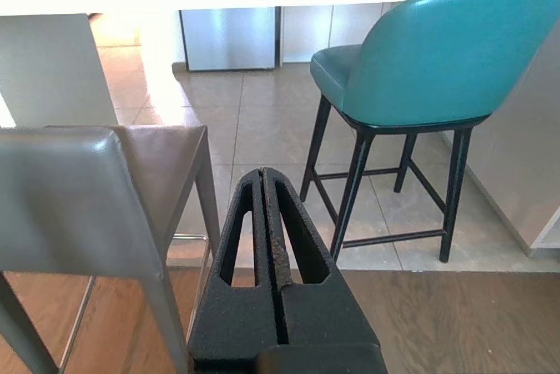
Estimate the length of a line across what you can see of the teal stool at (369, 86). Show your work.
True span ~ 47.5 cm
Endpoints: (311, 59), (470, 134)
Span in pixels = sqrt((470 - 311)**2 + (134 - 59)**2) = 176 px
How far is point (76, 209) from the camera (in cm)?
47.1
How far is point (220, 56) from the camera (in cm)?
249.7
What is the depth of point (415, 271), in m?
1.180
